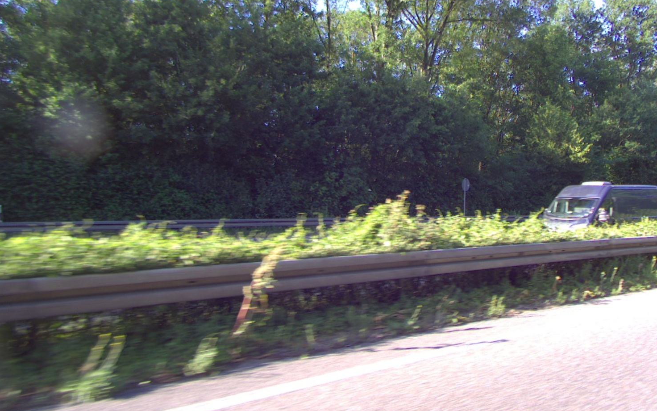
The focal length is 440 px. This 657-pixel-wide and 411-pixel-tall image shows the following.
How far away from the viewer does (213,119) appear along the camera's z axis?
18.9 m

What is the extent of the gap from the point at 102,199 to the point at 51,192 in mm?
1739

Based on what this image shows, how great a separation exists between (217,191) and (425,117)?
12.5 meters

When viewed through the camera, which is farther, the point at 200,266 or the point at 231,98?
the point at 231,98

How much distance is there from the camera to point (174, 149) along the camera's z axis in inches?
766

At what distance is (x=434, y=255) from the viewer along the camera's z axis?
564 cm

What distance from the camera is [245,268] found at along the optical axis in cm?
440

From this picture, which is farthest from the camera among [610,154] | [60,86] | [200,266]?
[610,154]

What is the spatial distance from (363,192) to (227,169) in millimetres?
7472

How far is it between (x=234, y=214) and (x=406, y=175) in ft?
33.2

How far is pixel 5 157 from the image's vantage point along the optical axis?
58.2 feet

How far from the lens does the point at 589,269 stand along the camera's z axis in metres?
7.33

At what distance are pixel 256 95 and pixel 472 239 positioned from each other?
17167 millimetres

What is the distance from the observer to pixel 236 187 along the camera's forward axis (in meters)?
22.1

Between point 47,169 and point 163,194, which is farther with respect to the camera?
point 163,194

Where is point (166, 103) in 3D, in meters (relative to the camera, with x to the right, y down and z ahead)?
(-6.98, -4.26, 19.66)

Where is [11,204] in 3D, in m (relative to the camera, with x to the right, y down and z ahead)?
(-11.84, -0.06, 17.66)

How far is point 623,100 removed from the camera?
36.4 m

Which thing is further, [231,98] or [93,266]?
[231,98]

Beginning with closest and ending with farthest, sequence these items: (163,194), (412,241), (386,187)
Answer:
(412,241), (163,194), (386,187)

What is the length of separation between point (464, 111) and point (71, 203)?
22453mm

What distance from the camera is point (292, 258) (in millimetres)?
4574

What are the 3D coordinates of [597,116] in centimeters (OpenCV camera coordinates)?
(2454, -782, 3798)
